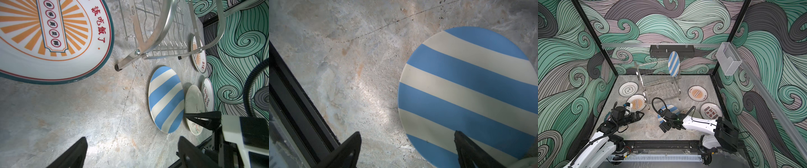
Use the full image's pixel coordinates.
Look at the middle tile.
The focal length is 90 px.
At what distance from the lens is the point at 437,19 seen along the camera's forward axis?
158 millimetres

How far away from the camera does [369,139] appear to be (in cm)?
15.3

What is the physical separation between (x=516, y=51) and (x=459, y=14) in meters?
0.100

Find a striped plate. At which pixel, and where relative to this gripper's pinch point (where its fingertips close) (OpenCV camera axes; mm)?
[473, 94], offset (103, -33, 53)

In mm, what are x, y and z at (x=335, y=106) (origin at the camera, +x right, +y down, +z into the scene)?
(-122, 38, 160)

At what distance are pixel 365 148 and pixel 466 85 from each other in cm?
18.6

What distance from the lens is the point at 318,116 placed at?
0.522 feet

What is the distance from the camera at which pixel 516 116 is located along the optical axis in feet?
0.464

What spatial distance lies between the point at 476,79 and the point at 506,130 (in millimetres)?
80

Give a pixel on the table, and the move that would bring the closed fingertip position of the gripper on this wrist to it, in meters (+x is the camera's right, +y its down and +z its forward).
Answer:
(341, 65), offset (-0.112, -0.078, 0.069)

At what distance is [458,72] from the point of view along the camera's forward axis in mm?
150

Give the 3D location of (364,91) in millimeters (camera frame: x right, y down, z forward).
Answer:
(-71, 13, 158)

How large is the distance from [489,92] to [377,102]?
176mm

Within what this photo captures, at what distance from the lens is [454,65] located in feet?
0.496

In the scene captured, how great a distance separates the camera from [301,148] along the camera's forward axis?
15.7 cm

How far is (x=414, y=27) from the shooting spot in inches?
6.27
